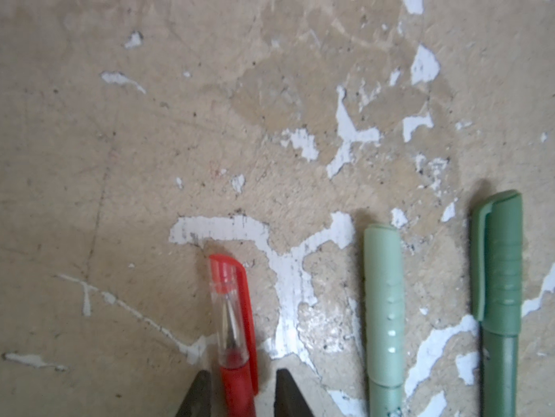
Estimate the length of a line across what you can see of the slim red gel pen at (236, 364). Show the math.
Physical span ≈ 1.4 cm
Opposite edges: (219, 367), (256, 362)
Span in the image = sqrt((256 - 219)^2 + (367 - 362)^2) = 37 px
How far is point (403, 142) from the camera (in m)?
0.111
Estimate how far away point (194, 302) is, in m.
0.095
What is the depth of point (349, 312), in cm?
10.9
